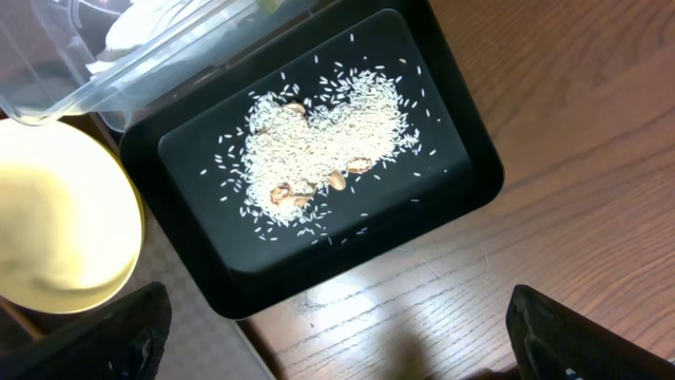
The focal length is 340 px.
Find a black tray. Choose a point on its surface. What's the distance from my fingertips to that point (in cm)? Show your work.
Where the fingertips would meet: at (333, 314), depth ≈ 9.5 cm
Black tray: at (249, 270), depth ≈ 33.3 cm
Ahead = object depth - fingertip depth = 33.3 - 9.5 = 23.8 cm
Right of the fingertips ≈ -8.2 cm
Down from the fingertips ≈ 4.5 cm
Distance = sqrt(ahead^2 + right^2 + down^2) = sqrt(23.8^2 + (-8.2)^2 + 4.5^2) = 25.6 cm
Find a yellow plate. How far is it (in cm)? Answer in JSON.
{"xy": [71, 210], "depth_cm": 32.7}
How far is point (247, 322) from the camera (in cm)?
34.4
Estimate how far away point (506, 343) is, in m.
0.334
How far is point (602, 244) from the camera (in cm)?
31.1
